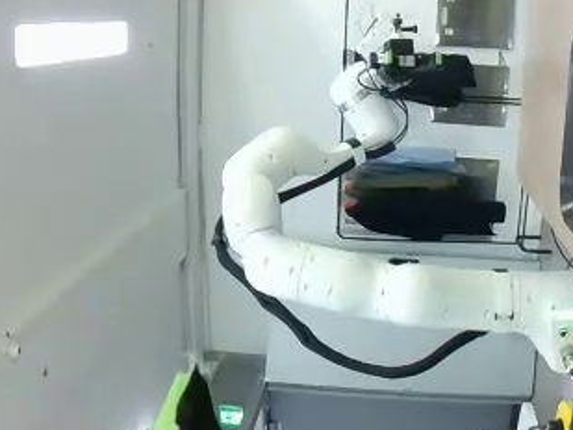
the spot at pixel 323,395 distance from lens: 480.0cm
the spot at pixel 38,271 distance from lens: 291.1cm
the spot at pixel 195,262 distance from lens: 482.8cm
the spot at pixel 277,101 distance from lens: 455.6cm
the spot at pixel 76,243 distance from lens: 325.8cm
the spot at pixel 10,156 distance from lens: 264.7cm
